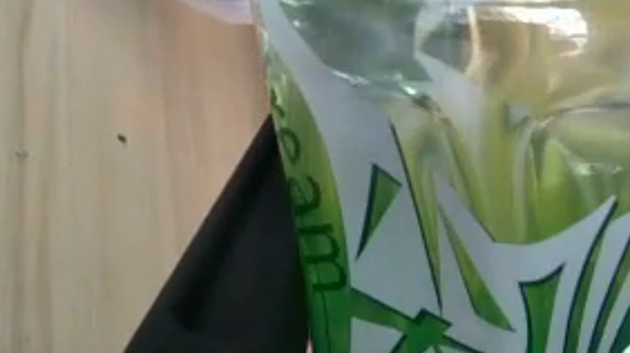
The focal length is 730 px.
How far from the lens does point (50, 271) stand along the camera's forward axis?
252 millimetres

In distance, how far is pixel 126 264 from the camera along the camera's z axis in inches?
11.60

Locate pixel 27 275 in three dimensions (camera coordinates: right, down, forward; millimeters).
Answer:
(-85, 30, 241)

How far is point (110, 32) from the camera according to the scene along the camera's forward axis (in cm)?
32.8

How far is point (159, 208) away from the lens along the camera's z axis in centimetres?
33.4

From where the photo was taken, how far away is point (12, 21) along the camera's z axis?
0.265 meters

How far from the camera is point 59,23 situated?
0.964ft

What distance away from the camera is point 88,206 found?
0.925 feet

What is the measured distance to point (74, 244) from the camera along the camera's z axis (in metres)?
0.269

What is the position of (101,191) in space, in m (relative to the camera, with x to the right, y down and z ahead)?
(-0.078, 0.005, 0.293)

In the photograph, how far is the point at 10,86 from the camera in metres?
0.255

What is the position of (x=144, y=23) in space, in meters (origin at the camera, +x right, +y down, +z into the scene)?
(-0.080, -0.073, 0.363)
